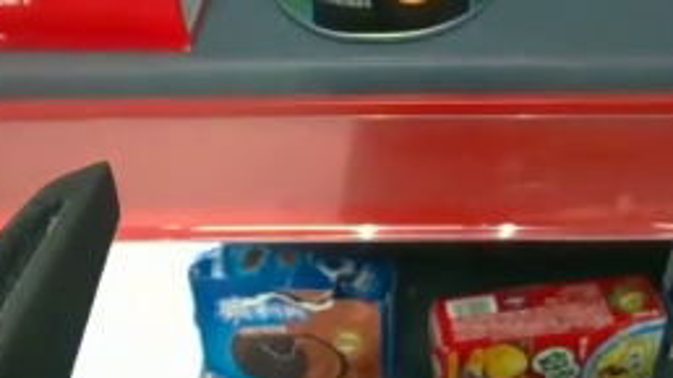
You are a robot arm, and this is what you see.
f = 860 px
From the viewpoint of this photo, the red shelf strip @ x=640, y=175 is 221 mm away.
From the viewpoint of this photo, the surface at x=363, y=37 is 228 mm away.
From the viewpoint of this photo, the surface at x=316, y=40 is 231 mm away.
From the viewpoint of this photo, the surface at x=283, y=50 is 229 mm away.
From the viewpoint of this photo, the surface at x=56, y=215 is 113 mm away.
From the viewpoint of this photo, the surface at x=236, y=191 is 230 mm away.
